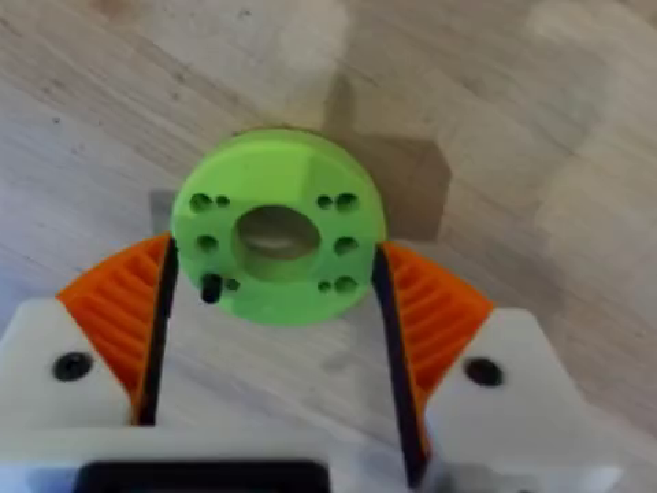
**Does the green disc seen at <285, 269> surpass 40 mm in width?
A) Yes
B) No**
A

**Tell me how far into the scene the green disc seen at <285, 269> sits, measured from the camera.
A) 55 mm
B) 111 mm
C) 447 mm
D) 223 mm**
D

